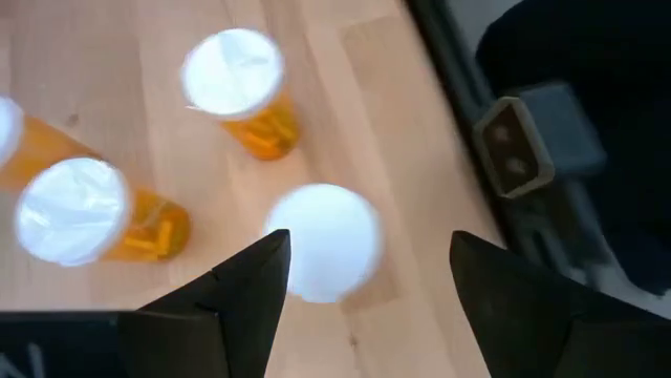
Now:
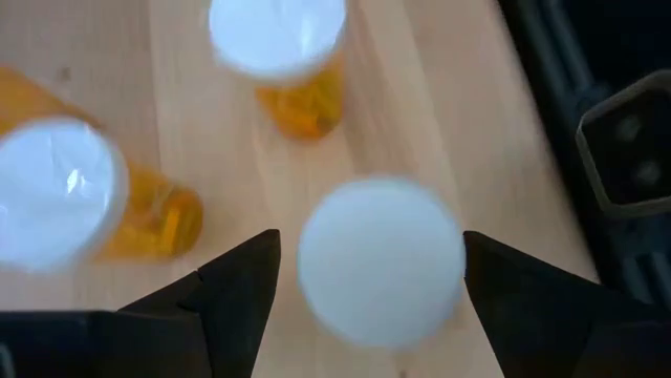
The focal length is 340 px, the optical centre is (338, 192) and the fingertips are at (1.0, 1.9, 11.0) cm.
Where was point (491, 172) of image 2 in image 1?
[419, 174]
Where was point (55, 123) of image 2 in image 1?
[76, 160]
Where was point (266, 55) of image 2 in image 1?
[228, 100]
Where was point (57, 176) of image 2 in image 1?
[78, 198]
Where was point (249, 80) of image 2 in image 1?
[217, 119]
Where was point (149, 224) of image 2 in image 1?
[146, 233]
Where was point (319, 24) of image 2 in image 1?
[264, 75]
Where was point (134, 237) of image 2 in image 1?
[135, 244]
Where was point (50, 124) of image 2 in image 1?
[73, 161]
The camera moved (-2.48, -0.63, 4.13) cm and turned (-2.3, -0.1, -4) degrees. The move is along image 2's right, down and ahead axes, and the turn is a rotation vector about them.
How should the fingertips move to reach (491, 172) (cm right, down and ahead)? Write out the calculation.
Match in image 1: (419, 174)
Lens distortion: small
With the camera's turn undone = (419, 174) rotated by (2.3, 0.1, 4) degrees = (421, 166)
Disparity in x = 421 - 491 = -70 px
Pixels from centre = 421 - 338 = 83 px
Depth = (focal length · move right - pixels from centre · move ahead) / disparity = (340 · (-2.48) - 83 · 4.13) / (-70) = (-843.2 - 342.79) / (-70) = -1185.99 / (-70) = 16.9 cm
Right of the camera = (x - centre x) · depth / focal length = (491 - 338) · 16.9 / 340 = 7.6 cm
Down from the camera = (y - centre y) · depth / focal length = (172 - 192) · 16.9 / 340 = -1.0 cm
From the fingertips = (right, down, depth) - fingertips = (7.6, -1.0, 16.9) - (1.0, 1.9, 11.0) = (6.6, -2.9, 5.9) cm
Between the fingers? no
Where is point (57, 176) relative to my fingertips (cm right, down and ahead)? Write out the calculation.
Match in image 1: (78, 198)
Lens distortion: small
With the camera's turn undone = (78, 198) rotated by (2.3, 0.1, 4) degrees = (79, 166)
Disparity in x = 79 - 57 = 22 px
Pixels from centre = 79 - 338 = -259 px
Depth = (focal length · move right - pixels from centre · move ahead) / disparity = (340 · (-2.48) - (-259) · 4.13) / 22 = (-843.2 - (-1069.67)) / 22 = 226.47 / 22 = 10.3 cm
Right of the camera ≈ -8.7 cm
Down from the camera ≈ -0.5 cm
From the fingertips = (right, down, depth) - fingertips = (-8.7, -0.5, 10.3) - (1.0, 1.9, 11.0) = (-9.7, -2.4, -0.7) cm
Between the fingers? no
